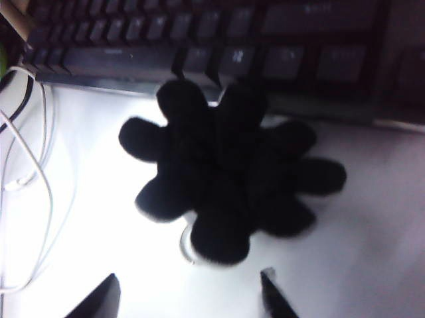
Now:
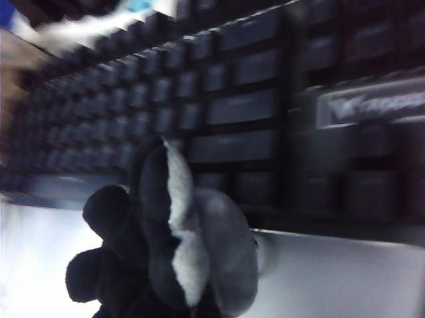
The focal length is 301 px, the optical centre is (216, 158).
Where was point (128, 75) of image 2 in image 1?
out of view
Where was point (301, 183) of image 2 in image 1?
[407, 60]
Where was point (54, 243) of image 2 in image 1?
[92, 125]
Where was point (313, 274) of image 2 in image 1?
[376, 173]
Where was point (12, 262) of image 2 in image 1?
[46, 140]
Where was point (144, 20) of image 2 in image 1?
out of view
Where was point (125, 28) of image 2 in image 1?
out of view
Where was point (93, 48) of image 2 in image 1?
out of view
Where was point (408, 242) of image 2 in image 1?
out of view
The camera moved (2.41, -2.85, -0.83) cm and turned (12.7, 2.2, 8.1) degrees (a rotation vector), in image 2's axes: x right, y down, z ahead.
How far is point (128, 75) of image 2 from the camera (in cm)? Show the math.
In image 1: out of view, so can't triangulate
Depth by eye ≈ 19.6 cm
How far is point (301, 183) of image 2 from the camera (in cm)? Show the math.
In image 1: (407, 60)
Lens distortion: small
Corrected for the turn = (407, 60) rotated by (-12.7, -2.2, -8.1) degrees = (372, 108)
Shift in y = 108 - 183 = -75 px
Pixels from centre = 108 - 158 = -50 px
Depth = (focal length * move down - pixels from centre * move ahead) / shift = (301 * (-2.85) - (-50) * (-0.83)) / (-75) = (-857.85 - 41.5) / (-75) = -899.35 / (-75) = 12.0 cm
